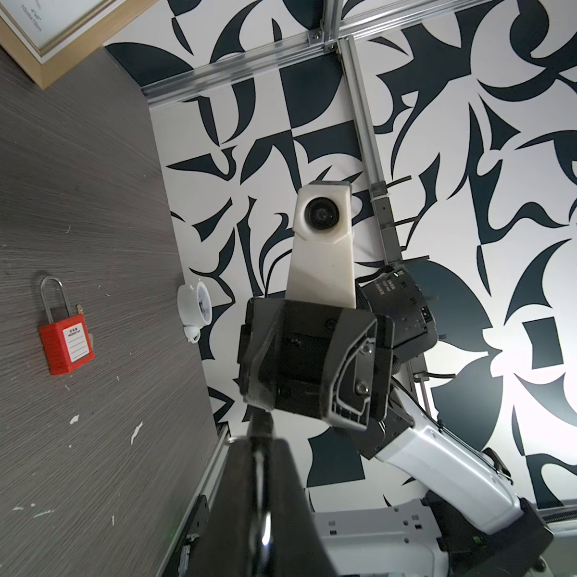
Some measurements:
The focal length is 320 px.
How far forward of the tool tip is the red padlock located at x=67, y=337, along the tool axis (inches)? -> approx. 7.4 inches
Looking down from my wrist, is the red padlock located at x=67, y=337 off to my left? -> yes
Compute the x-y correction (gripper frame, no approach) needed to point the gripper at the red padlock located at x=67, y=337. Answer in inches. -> left by 6.9 inches, then down by 3.8 inches
